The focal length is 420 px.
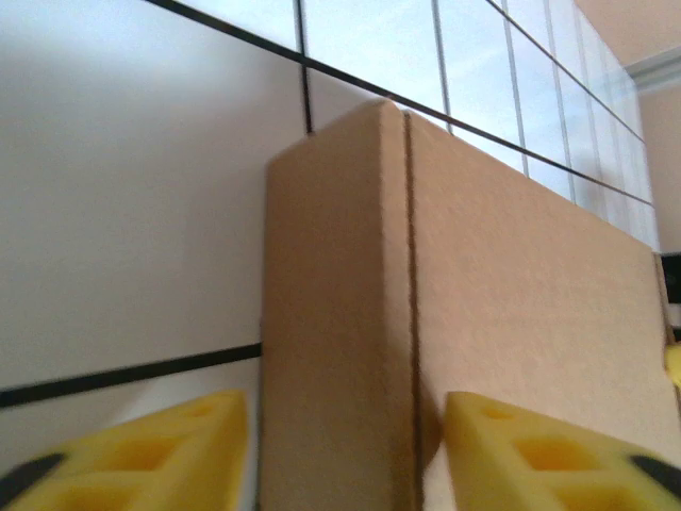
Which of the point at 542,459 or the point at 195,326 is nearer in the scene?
the point at 542,459

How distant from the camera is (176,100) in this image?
0.116 m

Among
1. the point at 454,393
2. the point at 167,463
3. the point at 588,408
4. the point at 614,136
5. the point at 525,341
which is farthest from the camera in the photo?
the point at 614,136

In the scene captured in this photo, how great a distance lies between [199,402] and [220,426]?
0.011 m

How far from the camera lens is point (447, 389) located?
100 millimetres

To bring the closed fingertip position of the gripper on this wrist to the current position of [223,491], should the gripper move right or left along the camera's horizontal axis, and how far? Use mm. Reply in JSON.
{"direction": "left", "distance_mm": 23}

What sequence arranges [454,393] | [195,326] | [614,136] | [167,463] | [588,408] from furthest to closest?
[614,136]
[588,408]
[195,326]
[454,393]
[167,463]

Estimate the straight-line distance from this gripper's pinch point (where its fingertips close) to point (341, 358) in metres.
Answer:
0.012

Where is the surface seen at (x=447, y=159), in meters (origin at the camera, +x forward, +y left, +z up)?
(0.116, -0.030, 0.027)

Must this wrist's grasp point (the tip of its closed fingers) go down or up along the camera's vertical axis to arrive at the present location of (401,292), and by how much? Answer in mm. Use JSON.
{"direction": "up", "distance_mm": 27}

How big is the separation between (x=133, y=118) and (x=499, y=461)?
111 mm

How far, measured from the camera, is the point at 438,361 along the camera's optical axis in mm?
99

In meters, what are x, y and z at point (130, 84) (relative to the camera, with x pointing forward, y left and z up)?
(0.108, 0.054, 0.045)

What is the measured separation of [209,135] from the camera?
4.82 inches

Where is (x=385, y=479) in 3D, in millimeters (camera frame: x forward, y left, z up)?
(85, -10, -45)

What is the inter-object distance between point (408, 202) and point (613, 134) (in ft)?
1.730

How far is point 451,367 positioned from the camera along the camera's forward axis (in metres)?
0.102

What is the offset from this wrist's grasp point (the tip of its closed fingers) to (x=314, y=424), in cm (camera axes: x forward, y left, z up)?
(0.8, 0.7, -0.6)

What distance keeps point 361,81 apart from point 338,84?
1.5cm

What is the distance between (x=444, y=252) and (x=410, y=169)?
0.89 inches

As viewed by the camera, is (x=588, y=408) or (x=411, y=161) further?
(x=588, y=408)

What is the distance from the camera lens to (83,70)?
0.330 ft

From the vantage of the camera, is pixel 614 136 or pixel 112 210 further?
pixel 614 136

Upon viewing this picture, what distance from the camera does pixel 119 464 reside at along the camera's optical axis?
0.069 metres

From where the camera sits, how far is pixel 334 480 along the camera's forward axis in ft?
0.312

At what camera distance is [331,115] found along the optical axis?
0.160 metres

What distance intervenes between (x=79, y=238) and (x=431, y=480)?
9.6cm
